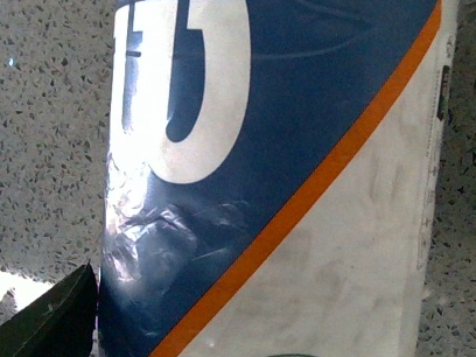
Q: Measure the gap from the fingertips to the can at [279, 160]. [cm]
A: 3.7 cm
